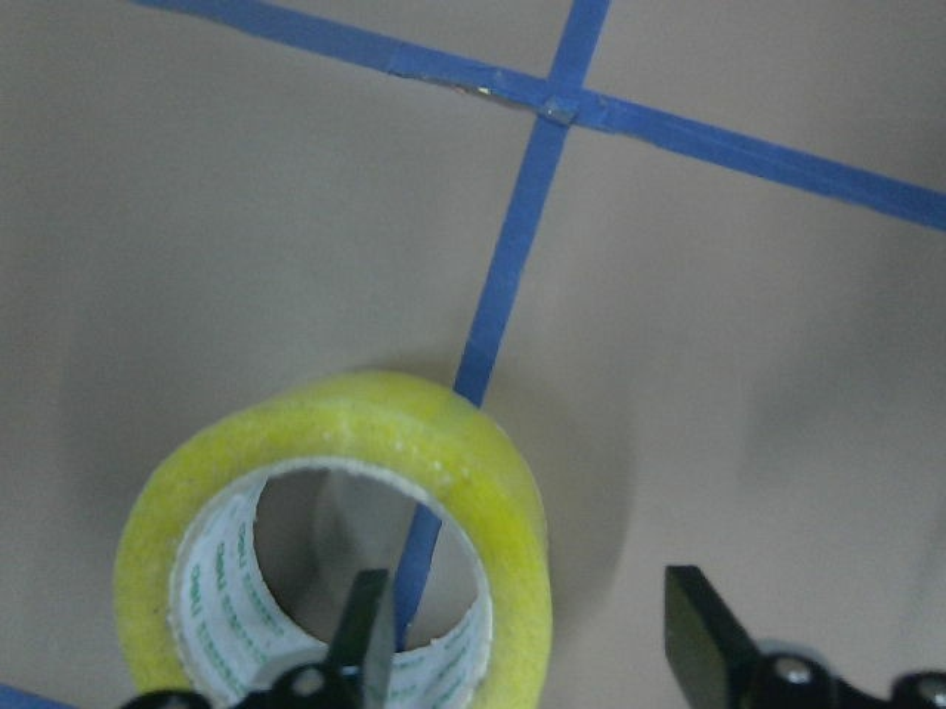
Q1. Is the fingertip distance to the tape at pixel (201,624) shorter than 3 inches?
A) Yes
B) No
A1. B)

